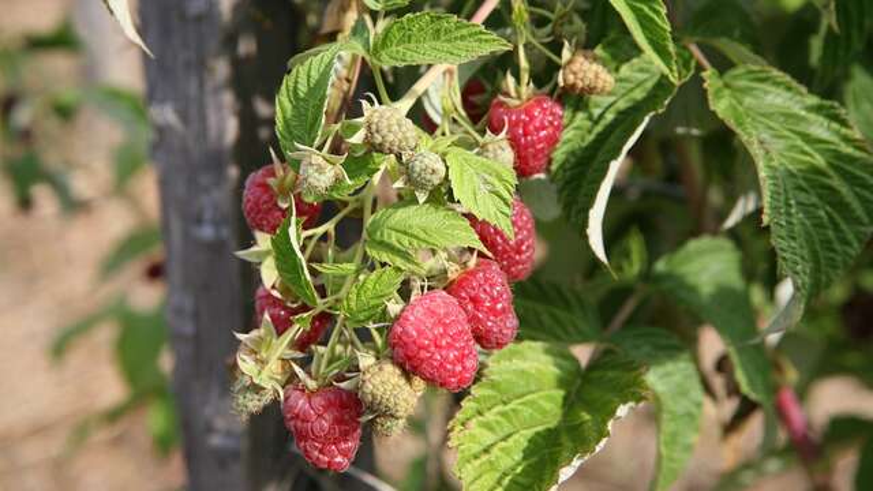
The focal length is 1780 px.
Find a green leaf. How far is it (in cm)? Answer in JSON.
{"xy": [604, 142], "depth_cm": 46.9}
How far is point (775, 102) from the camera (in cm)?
48.3
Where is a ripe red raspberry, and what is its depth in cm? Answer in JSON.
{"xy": [435, 341], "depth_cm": 40.3}
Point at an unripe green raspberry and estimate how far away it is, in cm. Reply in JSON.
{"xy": [386, 390], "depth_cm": 40.9}
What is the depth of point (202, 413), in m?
0.61
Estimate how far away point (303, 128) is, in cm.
41.8
